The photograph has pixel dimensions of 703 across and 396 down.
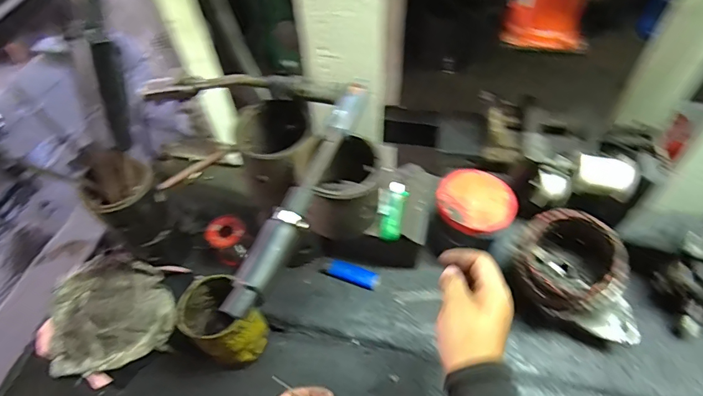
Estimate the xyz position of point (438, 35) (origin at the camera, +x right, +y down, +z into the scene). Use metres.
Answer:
(0.412, -0.772, 2.072)

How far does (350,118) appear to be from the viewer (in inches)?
17.49

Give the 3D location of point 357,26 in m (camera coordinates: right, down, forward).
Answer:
(0.009, -0.263, 0.670)

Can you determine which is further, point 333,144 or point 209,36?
point 209,36

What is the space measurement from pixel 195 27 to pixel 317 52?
0.230 metres

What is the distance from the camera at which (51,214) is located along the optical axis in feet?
7.225

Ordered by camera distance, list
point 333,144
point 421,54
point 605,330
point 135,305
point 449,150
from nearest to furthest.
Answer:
1. point 333,144
2. point 605,330
3. point 135,305
4. point 449,150
5. point 421,54

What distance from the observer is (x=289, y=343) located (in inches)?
22.36

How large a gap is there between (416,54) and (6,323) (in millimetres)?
2021

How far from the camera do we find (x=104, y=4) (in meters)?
0.885

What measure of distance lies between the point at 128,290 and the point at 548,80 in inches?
83.25

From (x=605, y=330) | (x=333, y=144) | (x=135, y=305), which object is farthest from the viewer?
(x=135, y=305)

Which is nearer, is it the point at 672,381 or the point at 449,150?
the point at 672,381

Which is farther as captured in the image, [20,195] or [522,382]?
[20,195]

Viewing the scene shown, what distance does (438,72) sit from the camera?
7.172 feet

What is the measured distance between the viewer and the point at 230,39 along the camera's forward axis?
0.561 m

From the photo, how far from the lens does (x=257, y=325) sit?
0.542m

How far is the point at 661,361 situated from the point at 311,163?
1.617ft

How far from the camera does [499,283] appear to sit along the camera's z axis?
1.277 feet

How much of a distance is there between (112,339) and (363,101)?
43.8cm

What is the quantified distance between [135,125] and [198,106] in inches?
6.42

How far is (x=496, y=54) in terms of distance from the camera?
204.0cm

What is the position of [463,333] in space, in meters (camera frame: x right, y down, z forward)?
(0.095, 0.114, 0.369)
